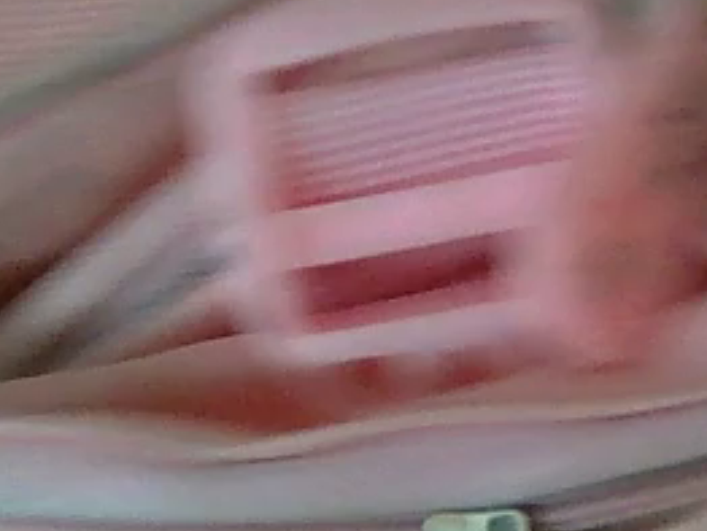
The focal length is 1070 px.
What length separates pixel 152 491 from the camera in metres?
0.08

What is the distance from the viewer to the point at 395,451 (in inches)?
3.15

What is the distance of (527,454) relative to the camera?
7.8 cm

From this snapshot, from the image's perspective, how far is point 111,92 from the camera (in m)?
0.12

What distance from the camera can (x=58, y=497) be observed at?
0.277 ft

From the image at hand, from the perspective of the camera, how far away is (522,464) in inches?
3.06

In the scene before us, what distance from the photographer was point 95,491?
8.4 cm

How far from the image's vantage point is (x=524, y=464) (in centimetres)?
7.8
